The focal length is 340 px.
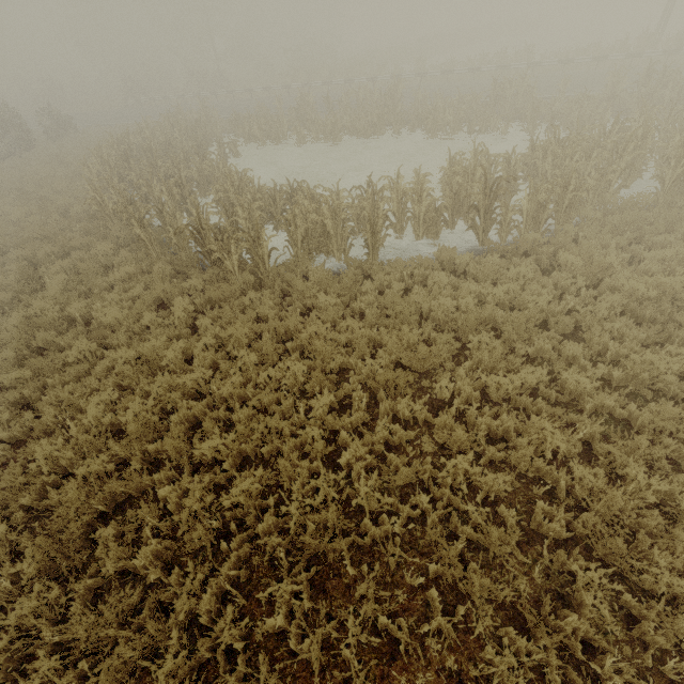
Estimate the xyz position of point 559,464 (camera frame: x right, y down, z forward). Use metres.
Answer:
(3.13, 1.76, 4.93)

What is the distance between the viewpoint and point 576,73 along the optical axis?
23594mm

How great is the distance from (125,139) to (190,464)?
20.1 metres

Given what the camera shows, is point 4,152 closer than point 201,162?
No

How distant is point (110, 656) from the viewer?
3598 millimetres

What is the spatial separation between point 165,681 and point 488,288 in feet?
24.9

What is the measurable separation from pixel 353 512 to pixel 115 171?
1713cm

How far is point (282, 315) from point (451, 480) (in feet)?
16.2

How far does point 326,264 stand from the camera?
32.6 feet

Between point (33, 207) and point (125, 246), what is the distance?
316 inches

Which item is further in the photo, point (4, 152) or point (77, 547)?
point (4, 152)

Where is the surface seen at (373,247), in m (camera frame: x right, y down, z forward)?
(0.79, -2.38, 8.62)

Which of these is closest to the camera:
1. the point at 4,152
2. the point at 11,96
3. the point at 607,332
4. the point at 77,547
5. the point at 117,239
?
the point at 77,547

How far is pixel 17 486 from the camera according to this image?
511 cm

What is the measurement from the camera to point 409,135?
1886 cm

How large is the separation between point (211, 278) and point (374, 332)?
4.82 meters

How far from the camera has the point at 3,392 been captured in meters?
6.79

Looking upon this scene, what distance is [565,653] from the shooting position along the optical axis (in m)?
3.46

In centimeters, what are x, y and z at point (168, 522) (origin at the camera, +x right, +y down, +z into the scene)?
(-244, 253, 480)

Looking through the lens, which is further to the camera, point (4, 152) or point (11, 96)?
point (11, 96)

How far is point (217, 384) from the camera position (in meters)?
6.39

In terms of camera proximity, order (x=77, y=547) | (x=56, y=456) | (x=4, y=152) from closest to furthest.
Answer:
(x=77, y=547) → (x=56, y=456) → (x=4, y=152)

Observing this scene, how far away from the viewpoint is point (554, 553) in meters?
4.16
